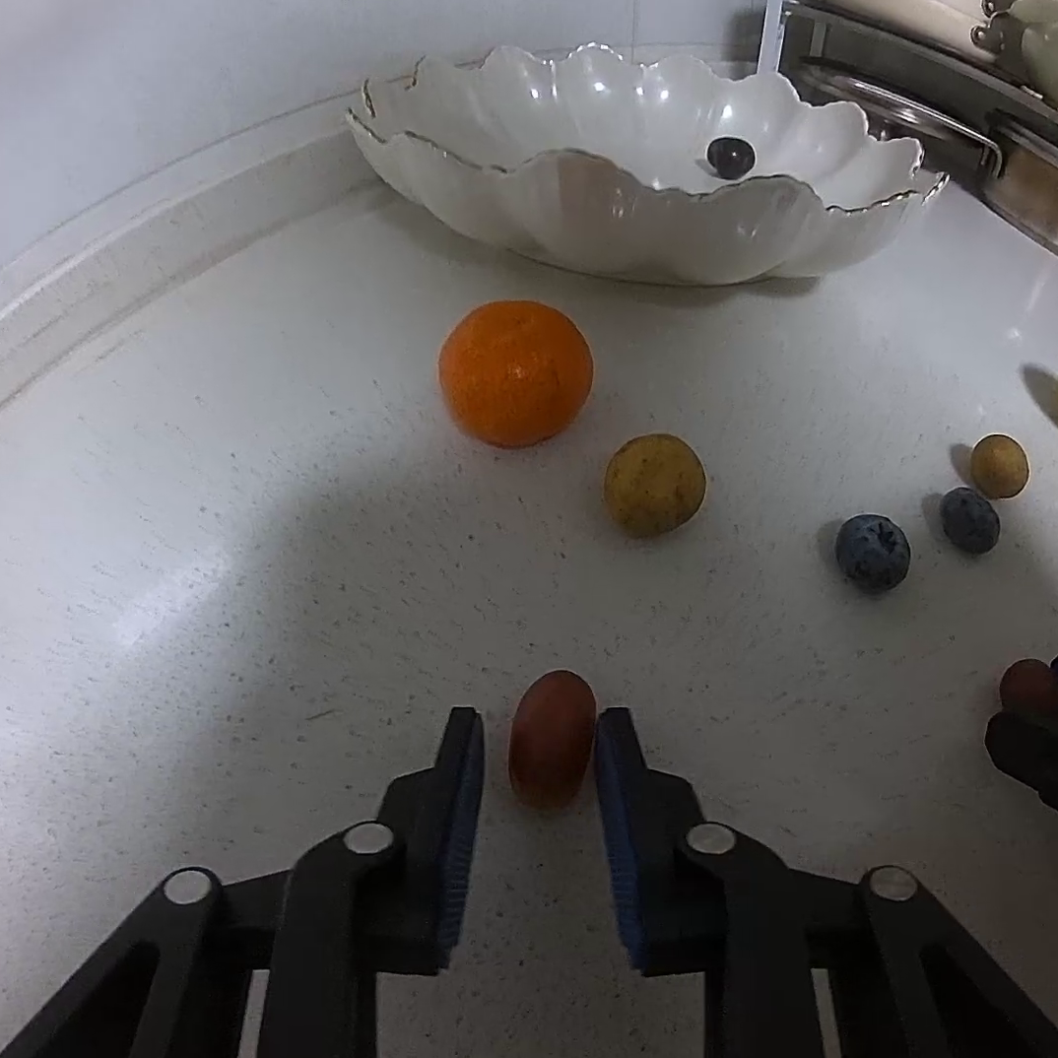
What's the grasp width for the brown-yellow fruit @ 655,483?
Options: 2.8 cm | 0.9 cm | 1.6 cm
2.8 cm
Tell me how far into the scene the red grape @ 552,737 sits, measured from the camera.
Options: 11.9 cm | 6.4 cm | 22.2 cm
11.9 cm
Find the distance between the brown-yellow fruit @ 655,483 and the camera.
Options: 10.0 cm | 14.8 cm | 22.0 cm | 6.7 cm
14.8 cm
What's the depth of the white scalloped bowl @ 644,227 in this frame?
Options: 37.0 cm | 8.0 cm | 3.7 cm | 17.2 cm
17.2 cm
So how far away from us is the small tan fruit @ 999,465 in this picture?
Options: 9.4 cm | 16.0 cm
16.0 cm
